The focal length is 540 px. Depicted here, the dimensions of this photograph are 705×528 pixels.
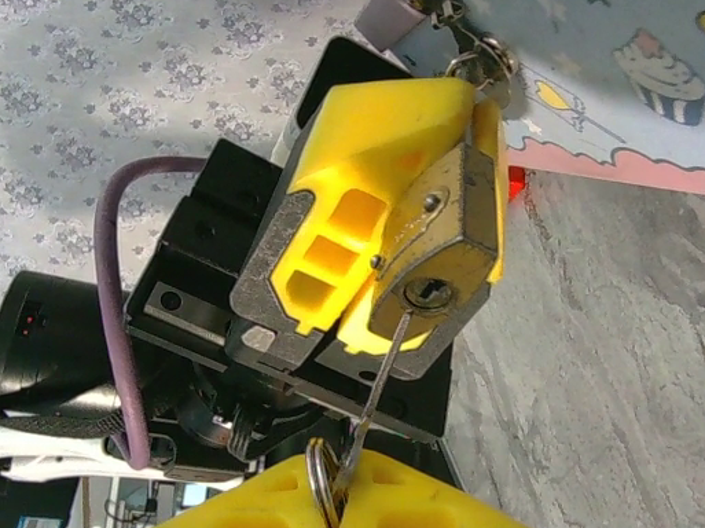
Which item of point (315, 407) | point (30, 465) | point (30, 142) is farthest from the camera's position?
point (30, 142)

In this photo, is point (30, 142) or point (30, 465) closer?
point (30, 465)

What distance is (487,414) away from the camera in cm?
36.3

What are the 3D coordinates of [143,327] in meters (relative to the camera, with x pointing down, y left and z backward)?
(0.018, 0.060, -0.150)

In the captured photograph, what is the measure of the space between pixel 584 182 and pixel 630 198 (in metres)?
0.041

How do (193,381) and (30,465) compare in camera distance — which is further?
(30,465)

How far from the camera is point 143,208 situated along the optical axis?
69.1 cm

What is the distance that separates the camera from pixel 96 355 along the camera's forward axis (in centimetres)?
19.3

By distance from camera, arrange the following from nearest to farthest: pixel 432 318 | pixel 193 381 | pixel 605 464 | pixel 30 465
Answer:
pixel 432 318 → pixel 193 381 → pixel 605 464 → pixel 30 465

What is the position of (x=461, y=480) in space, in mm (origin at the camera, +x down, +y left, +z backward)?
(160, -80, -394)

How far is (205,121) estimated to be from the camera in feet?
2.187

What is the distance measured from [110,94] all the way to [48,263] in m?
0.241

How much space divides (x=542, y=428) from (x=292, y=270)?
22.1 cm

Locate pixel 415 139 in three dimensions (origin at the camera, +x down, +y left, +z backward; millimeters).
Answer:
(-24, -12, -107)

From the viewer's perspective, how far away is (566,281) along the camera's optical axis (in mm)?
287

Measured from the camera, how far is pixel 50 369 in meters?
0.188

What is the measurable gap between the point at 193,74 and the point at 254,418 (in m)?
0.569

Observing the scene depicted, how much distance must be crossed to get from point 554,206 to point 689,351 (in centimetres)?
12.8

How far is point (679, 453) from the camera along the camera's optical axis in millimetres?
196

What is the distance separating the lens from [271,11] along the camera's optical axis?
2.091 feet

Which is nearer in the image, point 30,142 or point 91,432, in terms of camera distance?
point 91,432

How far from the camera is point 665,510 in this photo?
198 mm

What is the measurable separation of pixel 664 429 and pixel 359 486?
0.574ft
